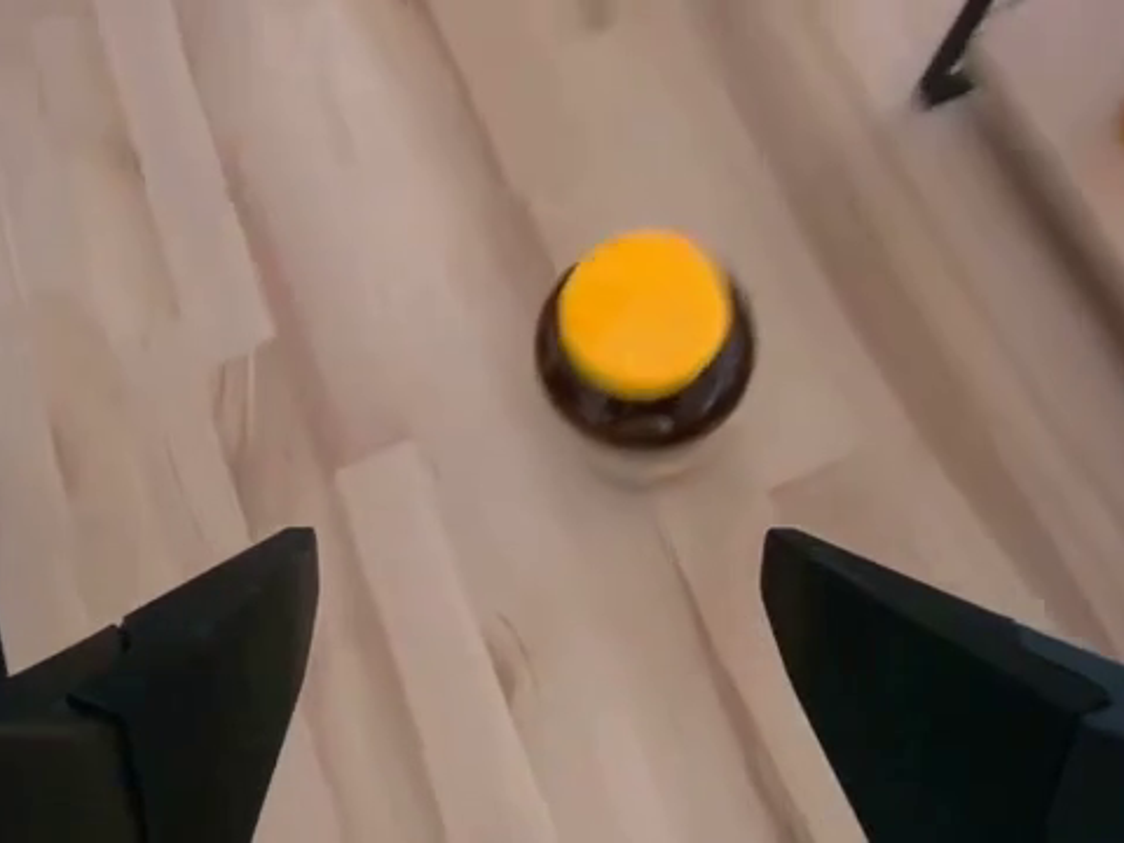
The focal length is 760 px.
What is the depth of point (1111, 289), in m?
0.281
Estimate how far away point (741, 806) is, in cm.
30.5
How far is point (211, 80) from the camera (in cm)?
43.1
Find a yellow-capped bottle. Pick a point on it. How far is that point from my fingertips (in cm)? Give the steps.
Where the fingertips would meet: pixel (548, 556), depth ≈ 10.9 cm
Yellow-capped bottle: pixel (647, 317), depth ≈ 21.3 cm
Forward = object depth - fingertip depth = 21.3 - 10.9 = 10.4 cm
Right of the fingertips ≈ 3.8 cm
Down from the fingertips ≈ -5.0 cm
Straight-line distance = √(forward² + right² + down²) = √(10.4² + 3.8² + (-5.0)²) = 12.1 cm
